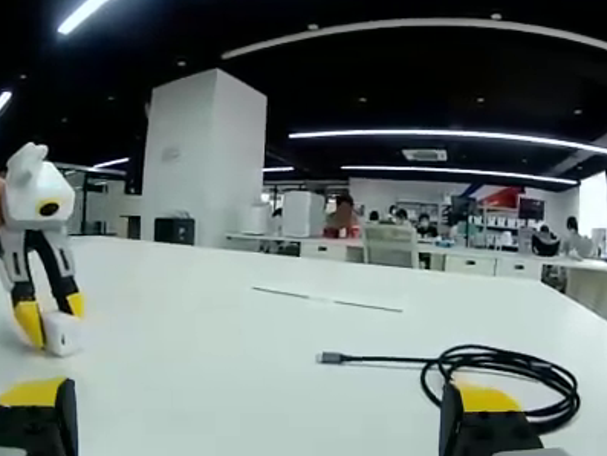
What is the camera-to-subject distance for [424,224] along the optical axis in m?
5.504

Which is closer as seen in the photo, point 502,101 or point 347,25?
point 347,25

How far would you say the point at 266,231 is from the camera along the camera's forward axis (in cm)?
305.5

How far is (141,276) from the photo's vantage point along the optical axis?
66.5cm

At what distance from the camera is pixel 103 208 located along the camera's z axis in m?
4.834

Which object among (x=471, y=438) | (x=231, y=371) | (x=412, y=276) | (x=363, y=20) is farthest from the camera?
(x=363, y=20)

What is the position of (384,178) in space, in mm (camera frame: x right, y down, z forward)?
(1463, -890, 5630)

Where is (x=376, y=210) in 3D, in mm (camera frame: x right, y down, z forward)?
(1301, -316, 5612)

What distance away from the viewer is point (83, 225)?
484.7cm

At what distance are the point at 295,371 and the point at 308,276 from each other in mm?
559

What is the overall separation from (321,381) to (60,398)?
228 mm

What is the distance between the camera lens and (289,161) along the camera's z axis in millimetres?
5537

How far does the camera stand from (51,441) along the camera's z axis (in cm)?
5.0

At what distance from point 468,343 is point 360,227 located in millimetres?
3381

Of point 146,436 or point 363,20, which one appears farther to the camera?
point 363,20

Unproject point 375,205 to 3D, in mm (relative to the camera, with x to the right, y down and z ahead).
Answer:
(1278, -397, 5628)

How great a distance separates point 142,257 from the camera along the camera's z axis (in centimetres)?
100.3

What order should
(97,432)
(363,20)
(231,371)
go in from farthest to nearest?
(363,20) > (231,371) > (97,432)

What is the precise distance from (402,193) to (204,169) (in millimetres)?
3653

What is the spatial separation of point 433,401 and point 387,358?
0.267 feet

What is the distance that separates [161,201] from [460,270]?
3043 millimetres

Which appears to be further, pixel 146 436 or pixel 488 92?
pixel 488 92

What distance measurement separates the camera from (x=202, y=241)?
124.50 inches
